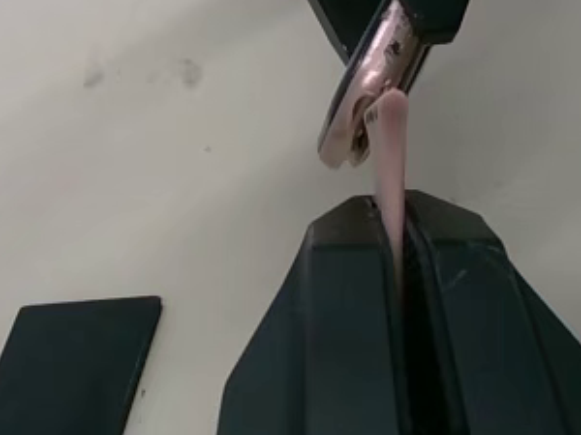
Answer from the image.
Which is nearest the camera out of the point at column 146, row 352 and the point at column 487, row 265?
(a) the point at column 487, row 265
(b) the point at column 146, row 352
a
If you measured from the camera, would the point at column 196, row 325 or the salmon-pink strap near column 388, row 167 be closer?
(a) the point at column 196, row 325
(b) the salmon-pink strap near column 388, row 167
b
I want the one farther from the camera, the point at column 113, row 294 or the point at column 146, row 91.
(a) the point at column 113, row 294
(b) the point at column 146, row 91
b
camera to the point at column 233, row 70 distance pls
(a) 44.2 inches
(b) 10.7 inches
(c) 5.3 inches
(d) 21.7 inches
b
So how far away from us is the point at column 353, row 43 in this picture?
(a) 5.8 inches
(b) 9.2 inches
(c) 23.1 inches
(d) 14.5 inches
a
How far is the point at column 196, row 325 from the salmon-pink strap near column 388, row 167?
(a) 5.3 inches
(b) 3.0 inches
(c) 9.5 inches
a
